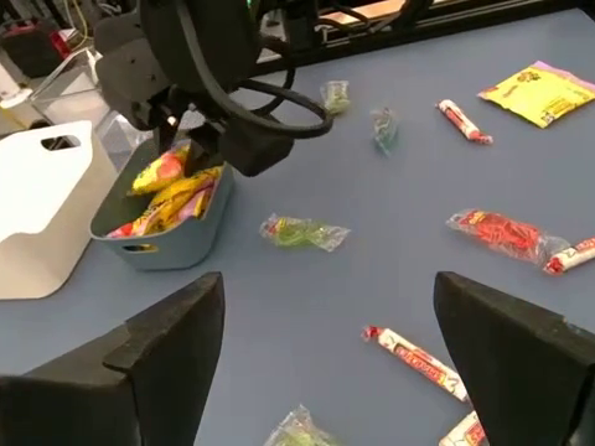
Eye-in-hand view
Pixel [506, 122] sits 0.400 m from the camera.
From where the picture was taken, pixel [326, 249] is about 0.340 m away.
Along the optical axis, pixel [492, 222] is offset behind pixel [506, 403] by 0.236 m.
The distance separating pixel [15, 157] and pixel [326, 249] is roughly 0.410 m.
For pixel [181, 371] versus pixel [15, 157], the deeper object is pixel [15, 157].
